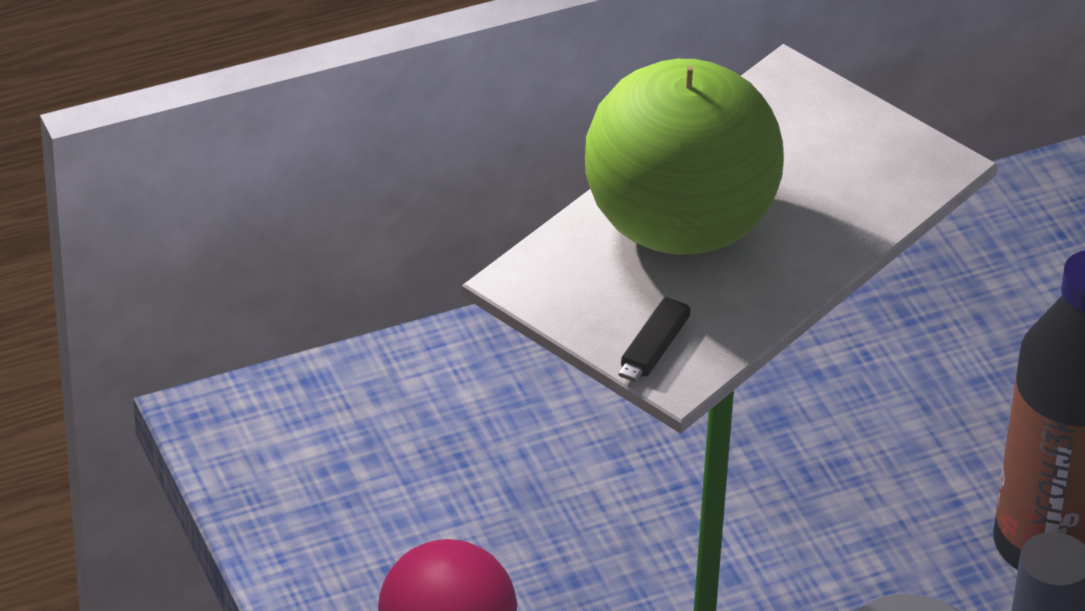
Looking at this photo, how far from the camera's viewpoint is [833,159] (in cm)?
175.8

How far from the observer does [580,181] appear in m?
2.238

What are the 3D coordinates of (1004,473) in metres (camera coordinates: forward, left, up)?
(1.995, -0.227, -0.083)

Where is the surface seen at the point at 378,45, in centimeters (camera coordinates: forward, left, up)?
(212.1, 8.6, 13.6)

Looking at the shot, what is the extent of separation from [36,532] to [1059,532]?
1.148m

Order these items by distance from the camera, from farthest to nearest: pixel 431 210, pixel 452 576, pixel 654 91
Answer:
pixel 431 210 → pixel 452 576 → pixel 654 91

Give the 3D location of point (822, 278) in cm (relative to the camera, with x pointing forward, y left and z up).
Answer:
(170.3, -11.8, 1.1)

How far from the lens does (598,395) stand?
2.096 metres

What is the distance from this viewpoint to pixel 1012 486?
6.516 feet

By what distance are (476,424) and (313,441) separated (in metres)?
0.084

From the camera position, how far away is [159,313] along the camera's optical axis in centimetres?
217.4

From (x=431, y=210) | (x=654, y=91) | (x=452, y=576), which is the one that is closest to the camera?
(x=654, y=91)

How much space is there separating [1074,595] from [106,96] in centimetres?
150.5

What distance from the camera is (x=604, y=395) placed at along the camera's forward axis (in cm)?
209.7

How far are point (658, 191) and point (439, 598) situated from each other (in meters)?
0.323

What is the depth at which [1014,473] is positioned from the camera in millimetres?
1980

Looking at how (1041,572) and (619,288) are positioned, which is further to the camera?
(1041,572)

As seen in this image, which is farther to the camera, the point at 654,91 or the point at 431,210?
the point at 431,210

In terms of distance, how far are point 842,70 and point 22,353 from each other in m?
1.007

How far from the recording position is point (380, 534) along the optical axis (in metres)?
2.021

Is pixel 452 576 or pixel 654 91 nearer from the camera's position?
pixel 654 91

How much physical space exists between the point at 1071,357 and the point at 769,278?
267 mm

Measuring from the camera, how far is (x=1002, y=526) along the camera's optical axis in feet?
6.595
